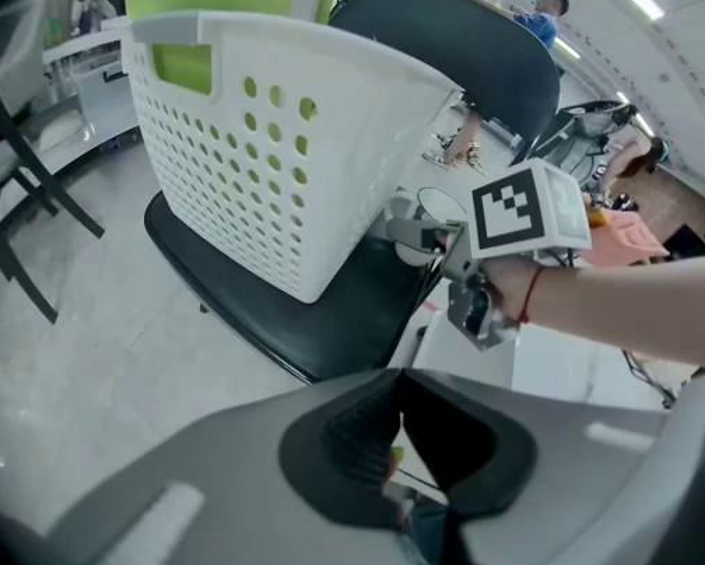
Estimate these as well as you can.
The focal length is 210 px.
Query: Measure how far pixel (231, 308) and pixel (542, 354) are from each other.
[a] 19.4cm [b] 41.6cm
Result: b
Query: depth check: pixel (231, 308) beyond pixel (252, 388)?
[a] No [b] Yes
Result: a
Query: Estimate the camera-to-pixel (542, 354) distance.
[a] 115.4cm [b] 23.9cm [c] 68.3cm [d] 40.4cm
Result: b
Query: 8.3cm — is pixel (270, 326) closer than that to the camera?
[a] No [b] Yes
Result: a
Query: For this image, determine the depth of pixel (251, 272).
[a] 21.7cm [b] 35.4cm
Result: a
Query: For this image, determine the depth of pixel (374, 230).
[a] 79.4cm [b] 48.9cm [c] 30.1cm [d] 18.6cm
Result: c
